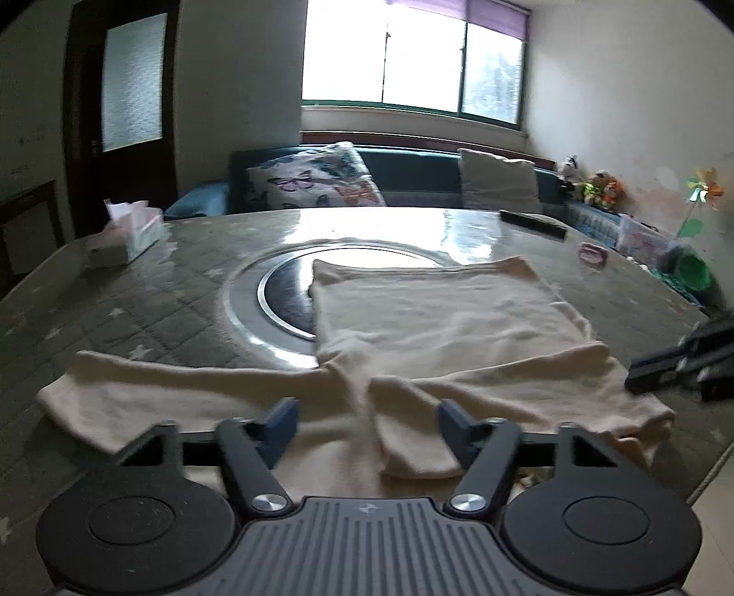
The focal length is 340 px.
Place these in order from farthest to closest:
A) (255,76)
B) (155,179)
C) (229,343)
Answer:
(155,179) > (255,76) > (229,343)

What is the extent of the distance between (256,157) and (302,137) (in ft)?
1.607

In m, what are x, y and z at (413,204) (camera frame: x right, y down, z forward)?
(0.273, -0.738, 2.033)

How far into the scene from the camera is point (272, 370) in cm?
23.6

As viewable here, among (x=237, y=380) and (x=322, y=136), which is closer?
(x=237, y=380)

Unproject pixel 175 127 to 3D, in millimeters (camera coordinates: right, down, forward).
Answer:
(-1187, -1199, 1594)

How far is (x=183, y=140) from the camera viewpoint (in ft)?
5.417

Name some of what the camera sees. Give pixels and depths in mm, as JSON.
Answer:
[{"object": "counter", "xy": [161, 303], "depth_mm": 333}, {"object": "tissue box", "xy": [131, 232], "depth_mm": 410}, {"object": "round metal-rimmed inset", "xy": [285, 294], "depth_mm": 371}, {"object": "soft cream knit garment", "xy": [441, 321], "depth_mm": 328}]

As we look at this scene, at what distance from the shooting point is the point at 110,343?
265mm

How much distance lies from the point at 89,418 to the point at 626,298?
0.664 metres

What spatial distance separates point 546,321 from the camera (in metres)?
0.335

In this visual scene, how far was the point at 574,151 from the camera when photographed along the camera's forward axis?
218.6cm

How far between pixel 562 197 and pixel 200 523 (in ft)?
9.272

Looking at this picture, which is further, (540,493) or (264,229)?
(264,229)

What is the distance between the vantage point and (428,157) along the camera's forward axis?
1955 mm

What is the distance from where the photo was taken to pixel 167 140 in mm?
1648

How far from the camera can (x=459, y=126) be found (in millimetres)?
2575

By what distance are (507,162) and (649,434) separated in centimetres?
222.7
